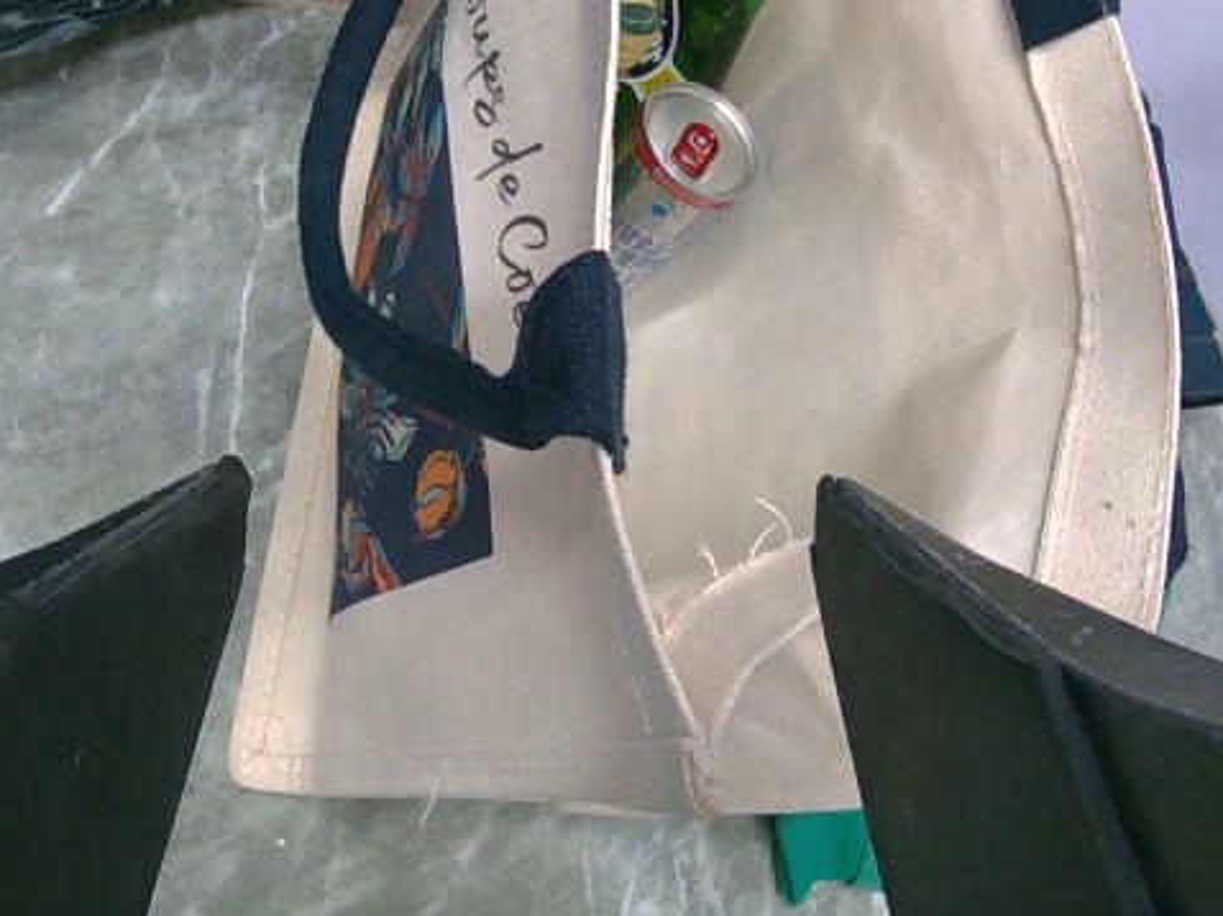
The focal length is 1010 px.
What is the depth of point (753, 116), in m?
0.43
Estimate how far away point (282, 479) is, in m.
0.39
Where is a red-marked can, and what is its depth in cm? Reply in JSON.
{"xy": [686, 162], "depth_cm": 36.9}
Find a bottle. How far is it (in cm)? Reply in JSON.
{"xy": [710, 11], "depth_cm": 38.2}
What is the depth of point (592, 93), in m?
0.21
